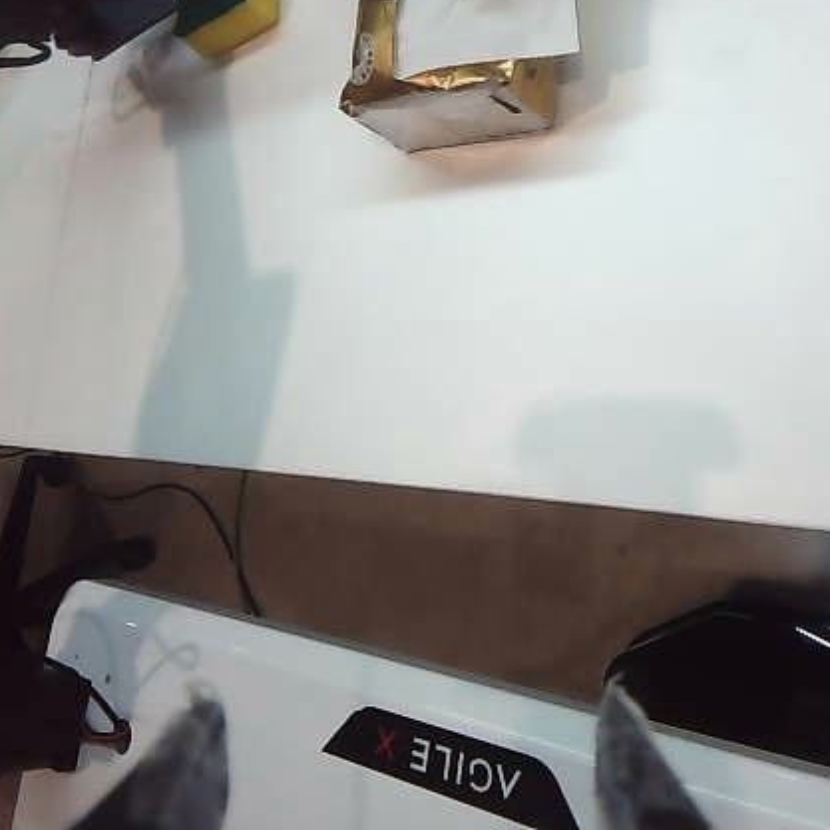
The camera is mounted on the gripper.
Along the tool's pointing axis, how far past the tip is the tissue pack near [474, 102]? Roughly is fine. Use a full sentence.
The approach depth from the fingertips to the tissue pack near [474, 102] is about 14 in.
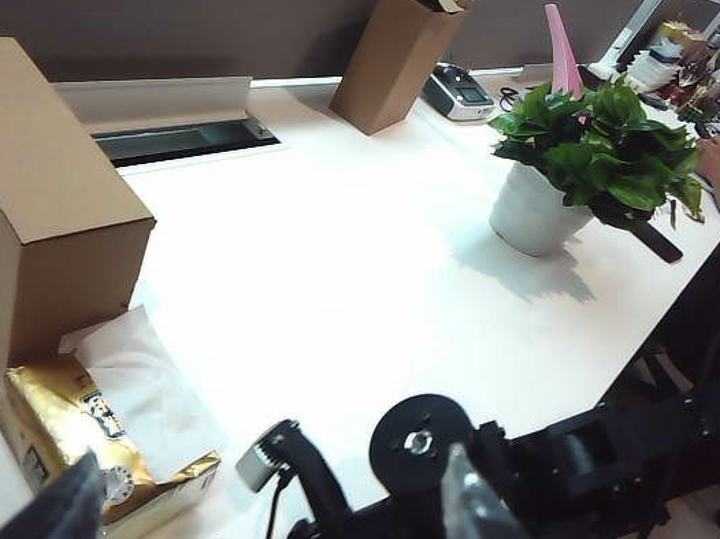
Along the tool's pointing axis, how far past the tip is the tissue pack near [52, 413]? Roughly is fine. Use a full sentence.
The approach depth from the fingertips to the tissue pack near [52, 413] is about 9 in.
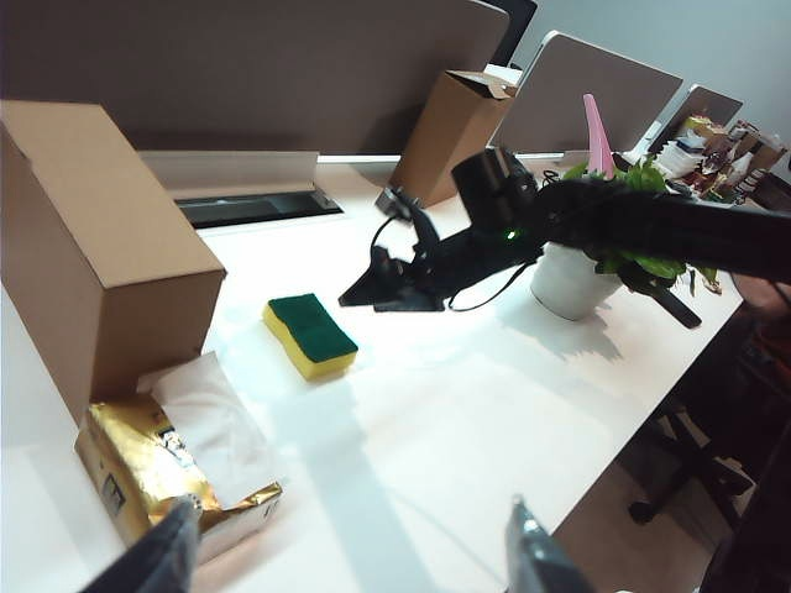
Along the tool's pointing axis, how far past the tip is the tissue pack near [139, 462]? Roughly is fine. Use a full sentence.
The approach depth from the fingertips to the tissue pack near [139, 462] is about 9 in.
